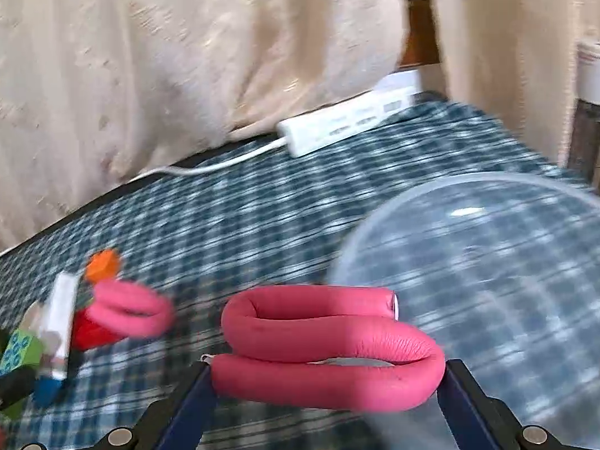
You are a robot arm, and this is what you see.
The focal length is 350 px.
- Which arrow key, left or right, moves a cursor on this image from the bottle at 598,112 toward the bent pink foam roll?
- left
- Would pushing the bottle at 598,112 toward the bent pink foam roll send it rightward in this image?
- no
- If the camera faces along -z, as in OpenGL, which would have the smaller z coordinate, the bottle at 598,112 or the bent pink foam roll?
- the bottle
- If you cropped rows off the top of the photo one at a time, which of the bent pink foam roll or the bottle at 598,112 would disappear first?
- the bottle
